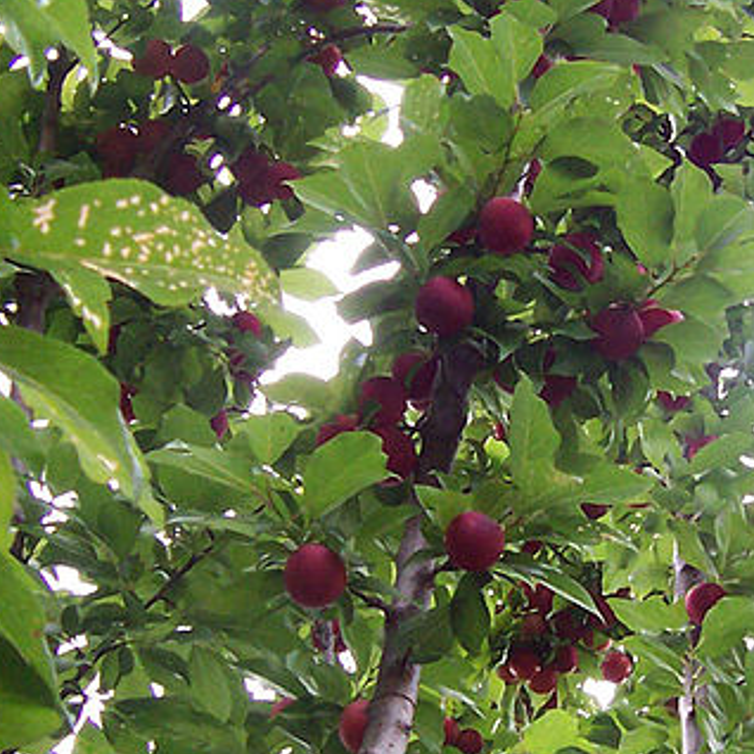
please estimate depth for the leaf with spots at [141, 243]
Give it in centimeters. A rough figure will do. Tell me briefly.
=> The distance between the lens and the leaf with spots at [141, 243] is 61cm.
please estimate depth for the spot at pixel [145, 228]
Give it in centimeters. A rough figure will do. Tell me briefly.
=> The distance between the lens and the spot at pixel [145, 228] is 61cm.
